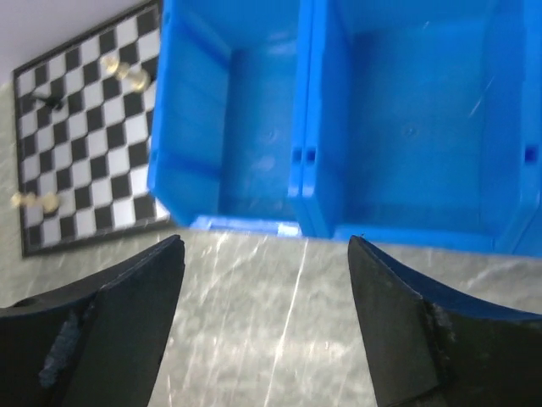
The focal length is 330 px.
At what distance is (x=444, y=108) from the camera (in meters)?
0.323

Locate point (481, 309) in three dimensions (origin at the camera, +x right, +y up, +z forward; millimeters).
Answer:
(44, -23, 71)

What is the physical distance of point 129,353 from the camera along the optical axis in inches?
3.71

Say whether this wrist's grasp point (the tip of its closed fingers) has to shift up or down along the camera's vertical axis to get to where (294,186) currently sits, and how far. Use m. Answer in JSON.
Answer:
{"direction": "up", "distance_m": 0.030}

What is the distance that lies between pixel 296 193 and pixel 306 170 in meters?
0.020

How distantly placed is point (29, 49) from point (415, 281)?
66.7 centimetres

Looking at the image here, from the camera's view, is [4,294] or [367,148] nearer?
[367,148]

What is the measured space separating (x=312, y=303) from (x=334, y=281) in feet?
0.109

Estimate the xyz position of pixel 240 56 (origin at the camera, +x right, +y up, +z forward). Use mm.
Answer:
(-47, 180, 412)

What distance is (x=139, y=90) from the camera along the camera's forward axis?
442 millimetres

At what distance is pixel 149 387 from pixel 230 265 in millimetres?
288

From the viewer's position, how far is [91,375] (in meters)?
0.076

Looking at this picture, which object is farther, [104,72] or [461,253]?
[104,72]

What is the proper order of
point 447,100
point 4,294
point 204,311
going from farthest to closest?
point 4,294
point 204,311
point 447,100

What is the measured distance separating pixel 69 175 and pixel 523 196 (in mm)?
533

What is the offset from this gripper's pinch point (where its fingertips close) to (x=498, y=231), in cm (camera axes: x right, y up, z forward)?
(16.7, -0.3, 9.2)

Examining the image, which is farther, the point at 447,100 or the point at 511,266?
the point at 447,100

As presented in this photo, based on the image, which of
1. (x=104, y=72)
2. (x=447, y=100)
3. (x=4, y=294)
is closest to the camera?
(x=447, y=100)

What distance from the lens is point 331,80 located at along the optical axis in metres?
0.288

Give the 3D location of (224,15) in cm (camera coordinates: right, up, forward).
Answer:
(-5.7, 20.0, 35.4)

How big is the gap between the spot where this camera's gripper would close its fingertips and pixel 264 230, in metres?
0.173

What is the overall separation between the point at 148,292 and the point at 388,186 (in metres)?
0.279

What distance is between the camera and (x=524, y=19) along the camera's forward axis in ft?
0.693

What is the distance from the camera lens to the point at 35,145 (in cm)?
51.4

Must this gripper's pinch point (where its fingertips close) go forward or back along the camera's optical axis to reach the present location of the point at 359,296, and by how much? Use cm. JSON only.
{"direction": "back", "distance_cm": 2.3}

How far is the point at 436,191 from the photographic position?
320mm

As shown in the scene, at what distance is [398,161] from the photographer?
1.097 feet
